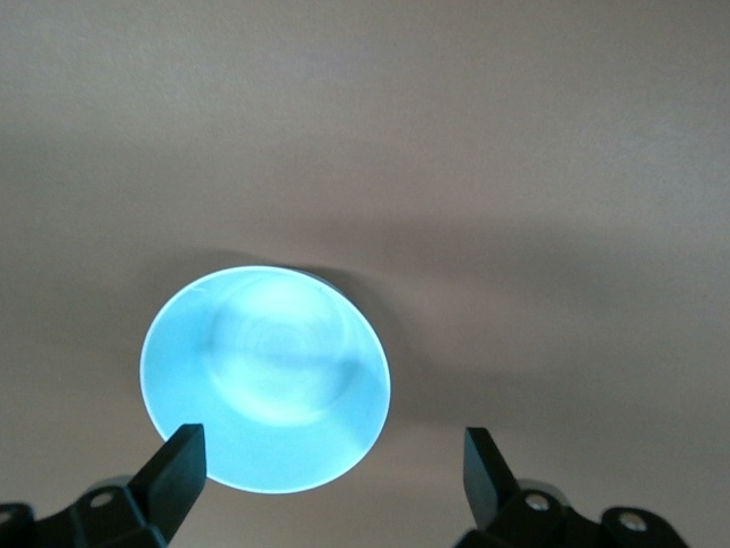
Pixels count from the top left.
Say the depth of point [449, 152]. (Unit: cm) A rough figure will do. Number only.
23

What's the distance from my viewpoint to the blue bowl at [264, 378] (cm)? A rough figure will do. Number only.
25

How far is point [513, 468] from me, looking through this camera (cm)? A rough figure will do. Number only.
27

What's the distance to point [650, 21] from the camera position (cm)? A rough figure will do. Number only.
21

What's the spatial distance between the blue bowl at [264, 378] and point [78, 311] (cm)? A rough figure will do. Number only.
11

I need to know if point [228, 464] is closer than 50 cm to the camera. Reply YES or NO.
YES

